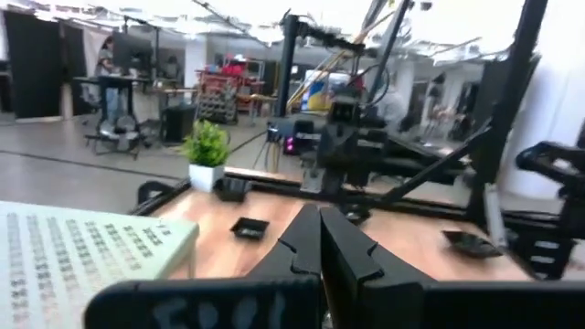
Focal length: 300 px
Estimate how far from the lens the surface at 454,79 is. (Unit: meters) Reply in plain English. Depth: 3.13 m.
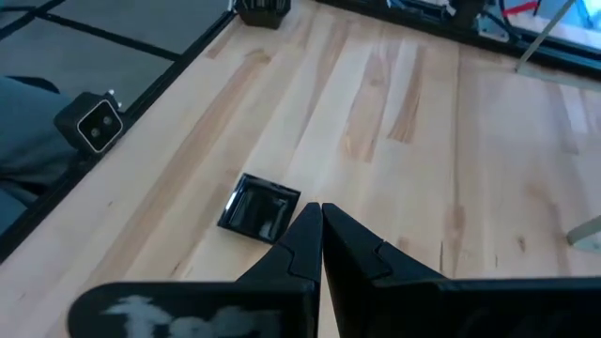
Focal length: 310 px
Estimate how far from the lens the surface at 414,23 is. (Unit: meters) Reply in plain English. Depth: 0.54 m.
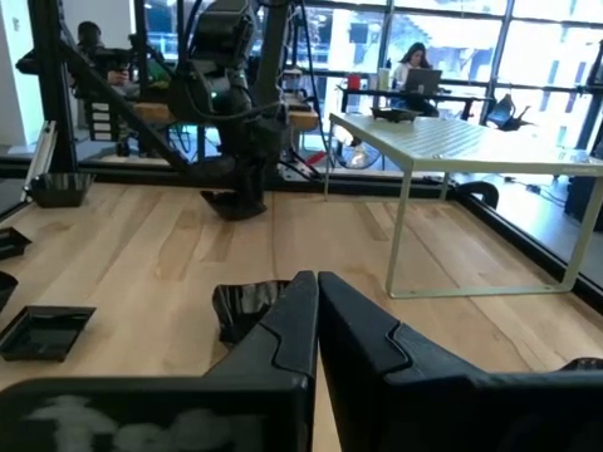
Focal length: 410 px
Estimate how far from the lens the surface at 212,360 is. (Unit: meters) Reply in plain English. Depth: 0.33 m.
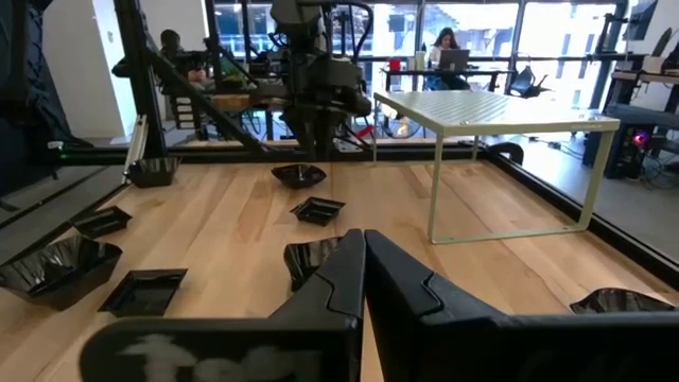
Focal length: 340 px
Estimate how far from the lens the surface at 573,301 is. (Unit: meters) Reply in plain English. Depth: 0.34 m.
